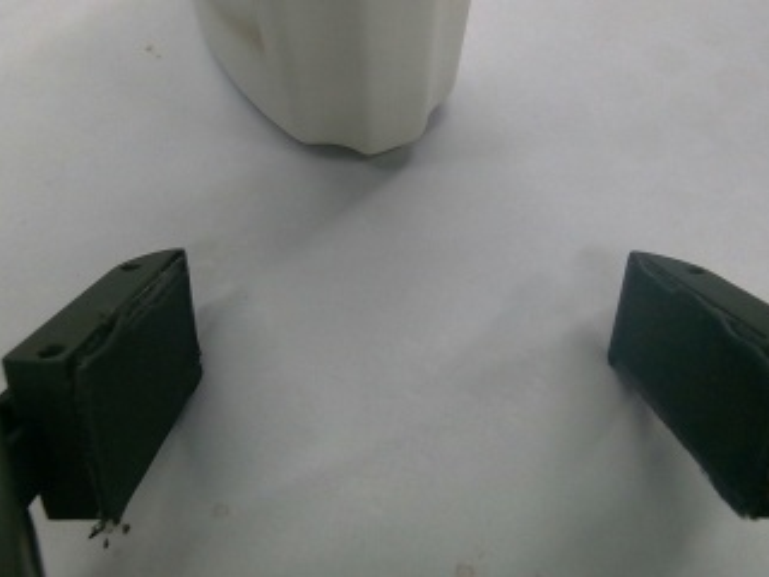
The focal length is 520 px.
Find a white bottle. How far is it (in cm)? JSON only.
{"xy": [342, 66], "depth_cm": 9.7}
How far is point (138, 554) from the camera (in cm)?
8.9
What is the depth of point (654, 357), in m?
0.084
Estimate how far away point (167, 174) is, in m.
0.120
